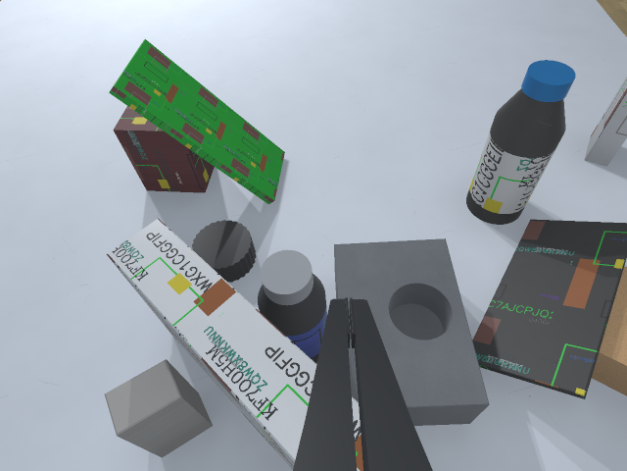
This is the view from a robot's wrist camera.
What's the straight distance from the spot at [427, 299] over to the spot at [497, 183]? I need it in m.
0.118 m
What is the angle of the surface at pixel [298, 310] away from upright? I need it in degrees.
23°
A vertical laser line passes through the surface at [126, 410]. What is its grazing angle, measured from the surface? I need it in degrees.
90°
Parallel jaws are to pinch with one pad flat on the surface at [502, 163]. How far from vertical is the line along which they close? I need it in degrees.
90°
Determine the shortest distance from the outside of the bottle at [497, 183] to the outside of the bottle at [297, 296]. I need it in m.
0.174 m
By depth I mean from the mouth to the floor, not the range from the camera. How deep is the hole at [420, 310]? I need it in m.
0.031 m
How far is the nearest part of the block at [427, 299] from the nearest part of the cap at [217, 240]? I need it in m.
0.072 m
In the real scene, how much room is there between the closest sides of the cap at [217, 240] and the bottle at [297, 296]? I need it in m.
0.055 m
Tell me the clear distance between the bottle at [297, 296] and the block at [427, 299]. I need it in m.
0.008 m
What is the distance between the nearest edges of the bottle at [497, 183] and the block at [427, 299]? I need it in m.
0.074 m
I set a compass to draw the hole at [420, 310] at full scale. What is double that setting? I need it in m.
0.042 m
